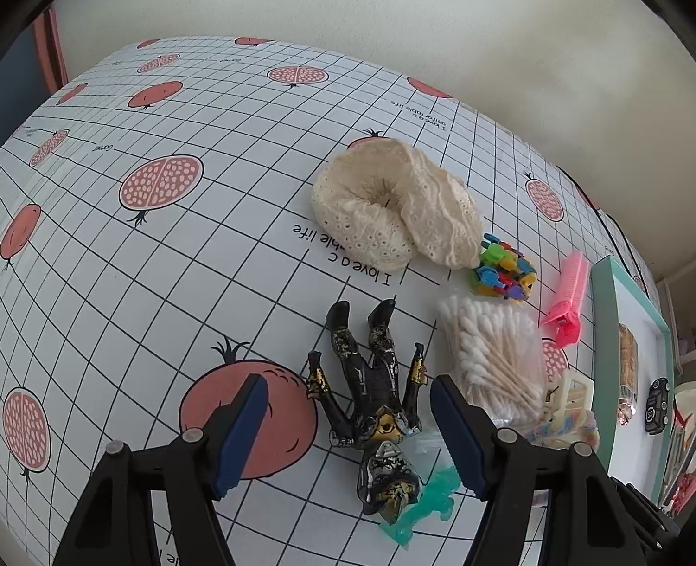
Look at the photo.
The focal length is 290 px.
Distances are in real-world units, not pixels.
Q1. how far the spot at pixel (542, 139) from the spot at pixel (235, 261)
Tell me briefly.
A1. It comes to 49.8 centimetres.

Q2. What's the z-distance of the spot at pixel (235, 261) from the camera? Tell me briefly.
A2. That's 15.7 centimetres.

Q3. How far away does the spot at pixel (402, 294) sit from the point where this was shot? Tell me briefly.
A3. It's 17.0 centimetres away.

Q4. The spot at pixel (520, 400) is further than the spot at pixel (254, 507) by how much? Tell me briefly.
A4. By about 2.5 centimetres.

Q5. Tell me how far into the scene the spot at pixel (542, 139) sits, measured from the camera. Tell me briefly.
A5. The spot at pixel (542, 139) sits about 35.4 centimetres away.

Q6. So which is further, the spot at pixel (464, 443) or the spot at pixel (388, 102)? Tell me briefly.
A6. The spot at pixel (388, 102), I'd say.

